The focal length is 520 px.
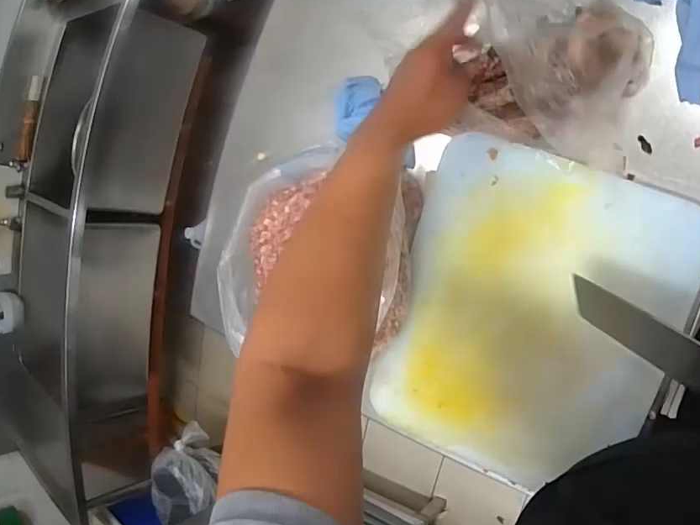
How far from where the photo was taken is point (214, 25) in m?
1.67

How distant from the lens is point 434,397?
2.059ft

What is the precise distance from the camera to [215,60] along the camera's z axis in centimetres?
175.4

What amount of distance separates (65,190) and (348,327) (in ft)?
5.34

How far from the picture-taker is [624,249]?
50.5 cm

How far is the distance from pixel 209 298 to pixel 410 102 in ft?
1.91

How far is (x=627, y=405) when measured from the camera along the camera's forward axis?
0.50 meters

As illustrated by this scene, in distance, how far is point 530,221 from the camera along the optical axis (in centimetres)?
56.3

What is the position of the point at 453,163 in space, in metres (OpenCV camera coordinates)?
(0.123, -0.122, 0.619)

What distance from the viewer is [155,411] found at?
2.17 m

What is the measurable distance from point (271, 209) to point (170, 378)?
1794mm

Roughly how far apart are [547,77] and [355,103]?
334 millimetres

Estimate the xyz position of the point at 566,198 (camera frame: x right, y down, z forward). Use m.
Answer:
(0.237, -0.075, 0.538)

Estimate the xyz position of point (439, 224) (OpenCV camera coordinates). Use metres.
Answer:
(0.109, -0.047, 0.627)

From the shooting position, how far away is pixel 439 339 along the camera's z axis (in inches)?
24.52

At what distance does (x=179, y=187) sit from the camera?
193.9cm
